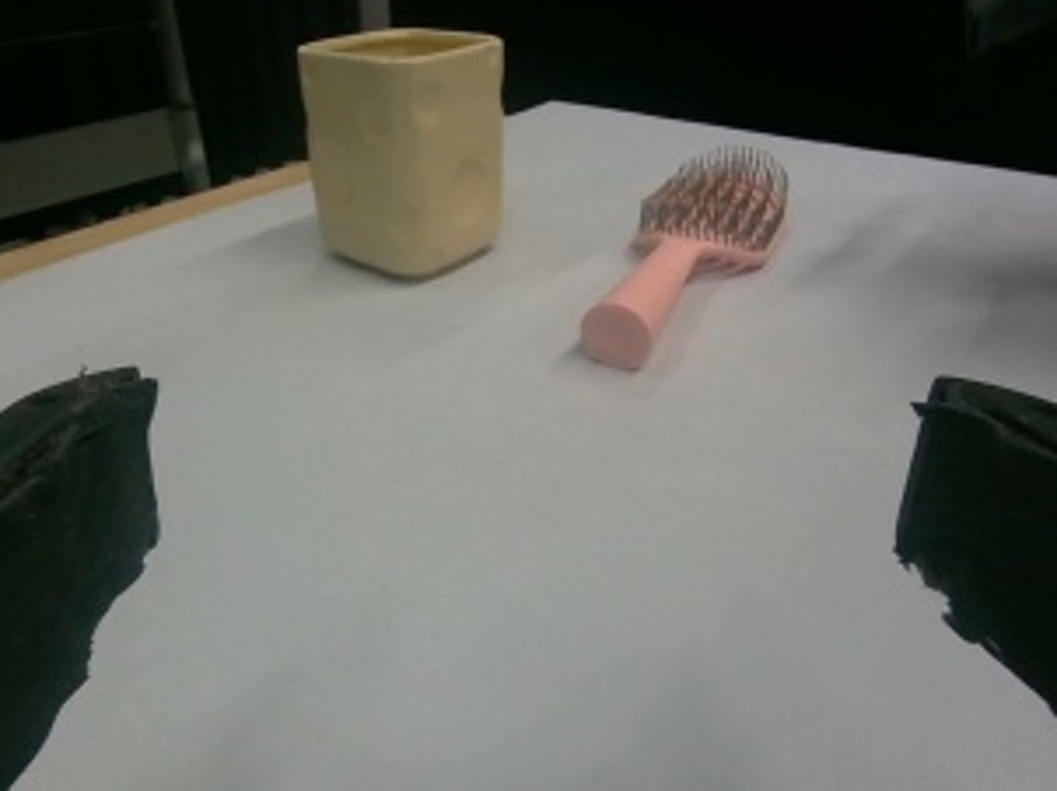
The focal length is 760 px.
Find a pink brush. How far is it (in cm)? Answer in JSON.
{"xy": [715, 211], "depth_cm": 39.9}
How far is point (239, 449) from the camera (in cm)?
27.8
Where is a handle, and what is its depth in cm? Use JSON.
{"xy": [621, 323], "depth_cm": 30.8}
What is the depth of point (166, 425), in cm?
29.2
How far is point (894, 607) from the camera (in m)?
0.21
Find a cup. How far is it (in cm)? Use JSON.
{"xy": [400, 85], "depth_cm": 33.8}
